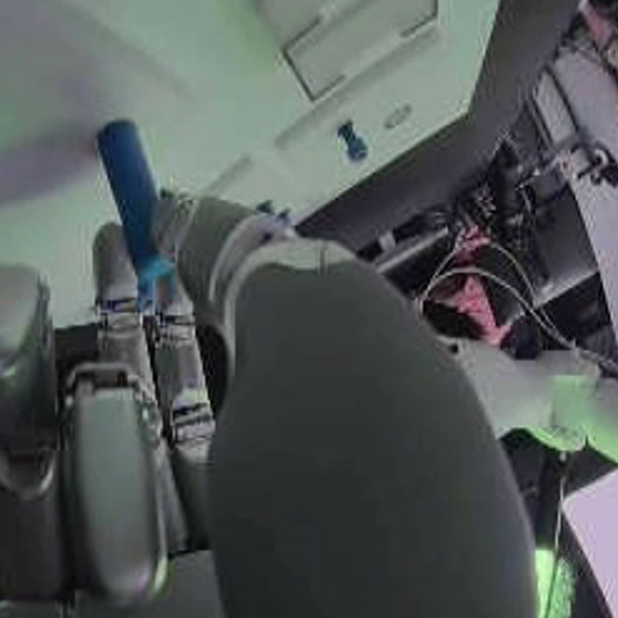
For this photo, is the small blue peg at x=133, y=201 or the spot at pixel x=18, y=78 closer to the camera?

The spot at pixel x=18, y=78

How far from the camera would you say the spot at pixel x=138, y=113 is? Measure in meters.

Around 0.120 m

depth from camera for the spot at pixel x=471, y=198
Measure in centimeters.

Around 68.5 cm

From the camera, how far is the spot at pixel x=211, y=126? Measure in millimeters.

Around 154 mm

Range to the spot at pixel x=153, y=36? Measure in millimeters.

Around 95 mm

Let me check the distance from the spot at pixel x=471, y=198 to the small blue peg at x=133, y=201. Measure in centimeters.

Around 72.7 cm

